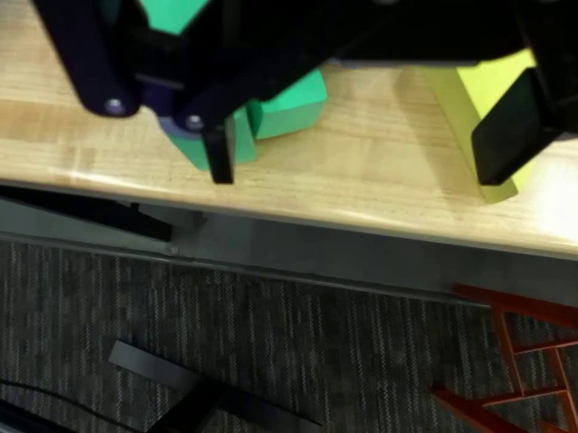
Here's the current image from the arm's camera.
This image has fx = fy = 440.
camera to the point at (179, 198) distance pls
Roughly 26.5 cm.
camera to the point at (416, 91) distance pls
Roughly 26.6 cm.
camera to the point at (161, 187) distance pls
Roughly 26.5 cm.
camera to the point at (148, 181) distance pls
Roughly 26.5 cm.
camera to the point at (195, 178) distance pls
Roughly 26.5 cm.
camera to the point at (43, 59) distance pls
Roughly 27.7 cm.
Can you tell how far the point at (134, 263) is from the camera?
Roughly 129.1 cm.
